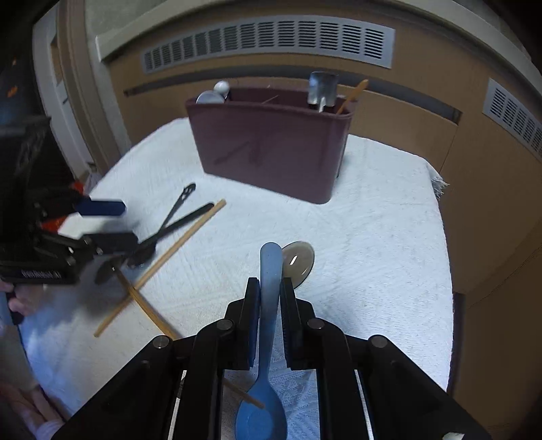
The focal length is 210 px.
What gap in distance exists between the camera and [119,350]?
12.6 cm

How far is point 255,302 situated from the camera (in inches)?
3.81

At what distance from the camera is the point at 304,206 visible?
0.738 ft

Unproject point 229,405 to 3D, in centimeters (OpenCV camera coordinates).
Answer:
(-2.9, 12.5, 10.7)

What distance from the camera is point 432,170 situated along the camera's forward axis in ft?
0.99

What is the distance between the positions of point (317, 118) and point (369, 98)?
0.23m

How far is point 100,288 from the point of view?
0.16m

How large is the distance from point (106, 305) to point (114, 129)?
683mm

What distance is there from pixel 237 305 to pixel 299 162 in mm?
151

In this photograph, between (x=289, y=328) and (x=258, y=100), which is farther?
(x=258, y=100)

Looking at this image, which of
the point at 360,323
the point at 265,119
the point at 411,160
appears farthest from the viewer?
the point at 411,160

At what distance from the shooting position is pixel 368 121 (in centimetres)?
31.5

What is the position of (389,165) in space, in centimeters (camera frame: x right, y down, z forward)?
(18.9, -10.2, 27.9)

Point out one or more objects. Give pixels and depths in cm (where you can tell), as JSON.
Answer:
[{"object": "grey slatted vent", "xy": [271, 37]}, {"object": "light-blue plastic spoon", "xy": [267, 325], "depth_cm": 11.9}]

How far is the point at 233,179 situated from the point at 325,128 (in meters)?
0.14

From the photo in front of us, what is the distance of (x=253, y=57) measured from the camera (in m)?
0.30

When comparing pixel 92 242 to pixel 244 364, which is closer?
pixel 244 364

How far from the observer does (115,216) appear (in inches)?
7.02
